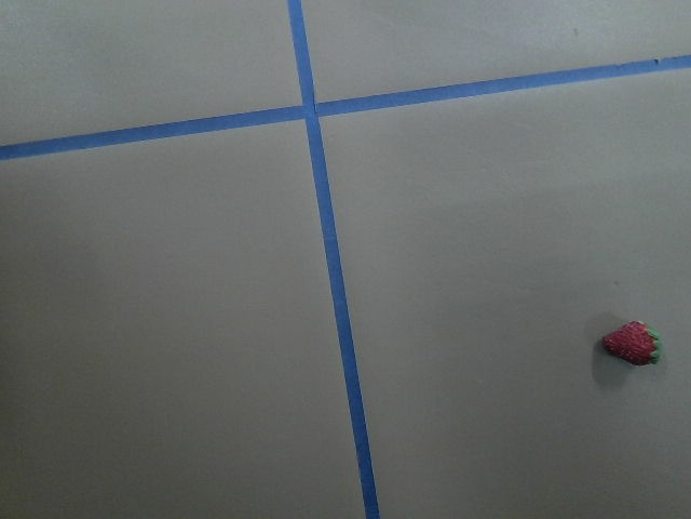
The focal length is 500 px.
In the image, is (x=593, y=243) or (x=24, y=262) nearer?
(x=24, y=262)

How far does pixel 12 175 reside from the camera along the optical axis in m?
0.350

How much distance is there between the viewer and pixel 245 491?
358mm

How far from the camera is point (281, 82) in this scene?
0.361 m

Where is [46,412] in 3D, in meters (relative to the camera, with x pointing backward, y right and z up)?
(-0.350, -0.209, -0.105)

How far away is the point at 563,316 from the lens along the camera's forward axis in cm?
37.3

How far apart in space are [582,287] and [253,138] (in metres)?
0.265

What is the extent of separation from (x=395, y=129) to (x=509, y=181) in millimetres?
92

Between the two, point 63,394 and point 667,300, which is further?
point 667,300

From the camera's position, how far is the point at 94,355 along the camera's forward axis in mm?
352

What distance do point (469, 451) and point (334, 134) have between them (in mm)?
251

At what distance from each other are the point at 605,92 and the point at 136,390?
0.406 meters

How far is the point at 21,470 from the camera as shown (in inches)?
13.73

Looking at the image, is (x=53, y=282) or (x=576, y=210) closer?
(x=53, y=282)

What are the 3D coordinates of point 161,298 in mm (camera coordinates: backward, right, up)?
(-355, -131, -26)

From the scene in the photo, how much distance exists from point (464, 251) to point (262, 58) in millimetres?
202

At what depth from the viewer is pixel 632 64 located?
0.377m

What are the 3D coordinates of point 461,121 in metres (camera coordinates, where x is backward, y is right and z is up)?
(-0.369, 0.085, 0.103)

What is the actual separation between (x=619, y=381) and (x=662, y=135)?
188 mm

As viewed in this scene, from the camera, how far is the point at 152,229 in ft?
1.166

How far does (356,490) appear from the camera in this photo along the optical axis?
14.28 inches
